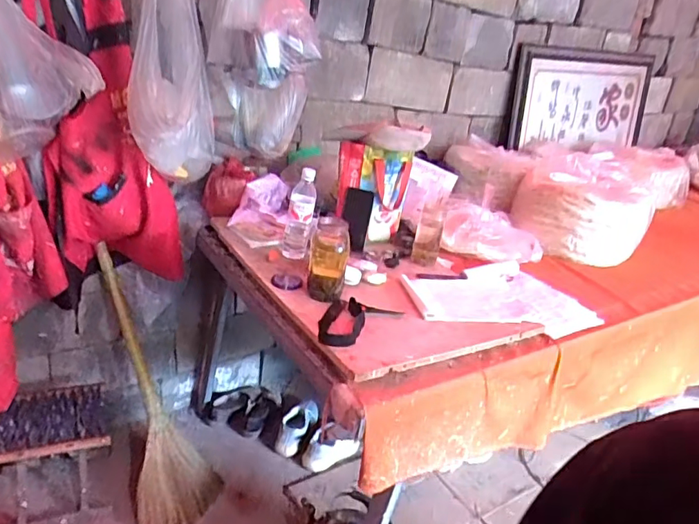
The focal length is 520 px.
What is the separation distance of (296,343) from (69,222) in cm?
70.1

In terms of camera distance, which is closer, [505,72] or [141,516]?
[141,516]

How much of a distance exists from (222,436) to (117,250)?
832 mm

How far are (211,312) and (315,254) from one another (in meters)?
0.884

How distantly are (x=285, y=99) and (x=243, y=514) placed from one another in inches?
50.00

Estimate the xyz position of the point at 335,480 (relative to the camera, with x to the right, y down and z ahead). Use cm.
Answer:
(-4.8, 74.0, 177.4)

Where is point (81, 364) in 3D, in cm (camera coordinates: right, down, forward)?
(-88.2, 33.8, 169.2)

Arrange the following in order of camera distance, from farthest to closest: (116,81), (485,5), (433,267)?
(485,5), (433,267), (116,81)

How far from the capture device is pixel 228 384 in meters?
2.106

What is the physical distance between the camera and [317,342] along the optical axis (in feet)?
3.354

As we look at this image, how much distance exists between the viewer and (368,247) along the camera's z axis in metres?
1.533

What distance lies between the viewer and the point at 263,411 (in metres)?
2.028

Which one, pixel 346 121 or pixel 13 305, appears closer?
pixel 13 305

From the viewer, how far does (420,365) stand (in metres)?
1.033

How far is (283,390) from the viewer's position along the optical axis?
7.411 feet

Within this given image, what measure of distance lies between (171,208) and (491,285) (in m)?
0.911

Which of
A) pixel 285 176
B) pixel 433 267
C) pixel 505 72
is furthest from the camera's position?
pixel 505 72

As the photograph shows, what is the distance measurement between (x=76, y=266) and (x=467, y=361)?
107.4 cm

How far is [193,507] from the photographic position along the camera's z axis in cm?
167.9

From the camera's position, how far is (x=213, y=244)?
1463 millimetres

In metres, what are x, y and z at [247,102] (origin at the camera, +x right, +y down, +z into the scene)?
(-0.255, -0.396, 1.293)

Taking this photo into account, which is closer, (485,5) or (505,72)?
(485,5)

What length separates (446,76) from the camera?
7.590 ft
